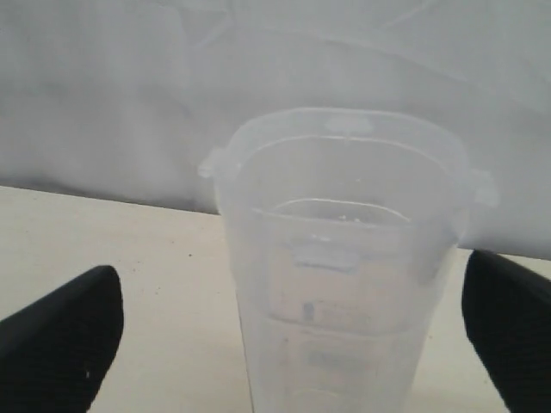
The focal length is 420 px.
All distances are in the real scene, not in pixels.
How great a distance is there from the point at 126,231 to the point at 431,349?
0.278 m

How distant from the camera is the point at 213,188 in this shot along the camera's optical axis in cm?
41.4

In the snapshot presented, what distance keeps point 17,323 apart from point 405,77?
0.945 feet

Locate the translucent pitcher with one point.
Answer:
(340,284)

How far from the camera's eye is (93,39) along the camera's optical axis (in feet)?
1.175

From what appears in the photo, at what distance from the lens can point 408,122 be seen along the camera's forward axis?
326 millimetres

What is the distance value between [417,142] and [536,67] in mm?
90

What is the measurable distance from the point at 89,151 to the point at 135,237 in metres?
0.108

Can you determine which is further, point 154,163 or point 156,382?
point 154,163

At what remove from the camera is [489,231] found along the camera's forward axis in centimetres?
36.1

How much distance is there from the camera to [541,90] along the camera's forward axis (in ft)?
0.955

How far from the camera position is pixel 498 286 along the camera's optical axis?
10.1cm

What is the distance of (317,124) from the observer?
0.347 meters

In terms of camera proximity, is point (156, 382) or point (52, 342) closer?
point (52, 342)

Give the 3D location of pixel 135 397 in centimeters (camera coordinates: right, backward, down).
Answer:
(-8.3, -25.7, 12.5)

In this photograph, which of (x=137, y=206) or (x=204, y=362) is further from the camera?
(x=137, y=206)

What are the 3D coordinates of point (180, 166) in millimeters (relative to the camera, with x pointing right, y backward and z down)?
(-91, -409, -22)

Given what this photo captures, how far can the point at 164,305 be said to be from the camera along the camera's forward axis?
0.319 metres
